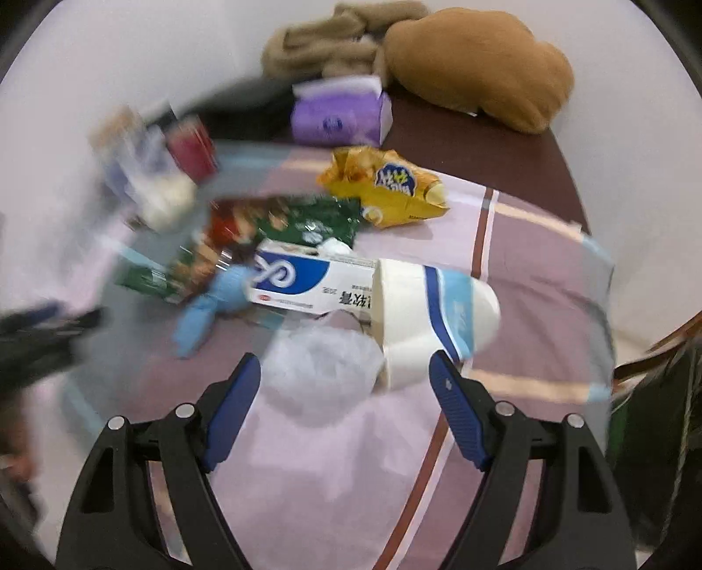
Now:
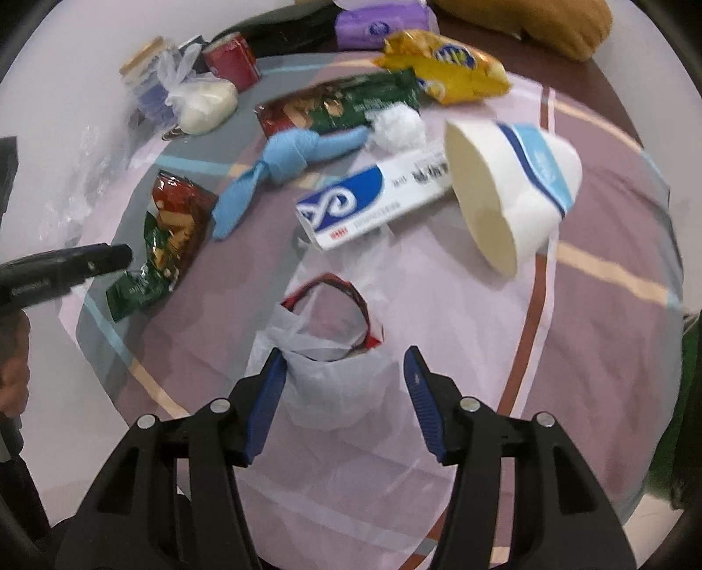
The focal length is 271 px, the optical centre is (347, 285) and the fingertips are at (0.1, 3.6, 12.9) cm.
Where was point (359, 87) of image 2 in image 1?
[304, 207]
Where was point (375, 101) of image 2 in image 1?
[316, 223]
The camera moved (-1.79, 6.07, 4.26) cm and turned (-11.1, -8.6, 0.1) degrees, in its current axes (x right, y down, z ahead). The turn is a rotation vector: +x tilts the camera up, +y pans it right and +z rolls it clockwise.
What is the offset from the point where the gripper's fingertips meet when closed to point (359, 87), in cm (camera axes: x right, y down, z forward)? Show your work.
Same point in image 1: (304, 207)
Lens distortion: too large to triangulate
Depth ~ 18.8 cm
Right of the camera ~ 1.0 cm
Down from the camera ~ -17.1 cm
From the fingertips = (right, down, depth) - fingertips = (1.0, -17.1, 18.8) - (0.1, 3.6, 12.9) = (0.9, -20.7, 5.9) cm
If I closed now, would that point be between the fingertips? no
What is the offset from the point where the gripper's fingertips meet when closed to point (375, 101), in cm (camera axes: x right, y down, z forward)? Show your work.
Same point in image 1: (316, 223)
Lens distortion: too large to triangulate
Depth ~ 19.6 cm
Right of the camera ~ 2.4 cm
Down from the camera ~ -16.1 cm
From the fingertips = (right, down, depth) - fingertips = (2.4, -16.1, 19.6) - (0.1, 3.6, 12.9) = (2.3, -19.7, 6.7) cm
If I closed now, would that point be between the fingertips? no
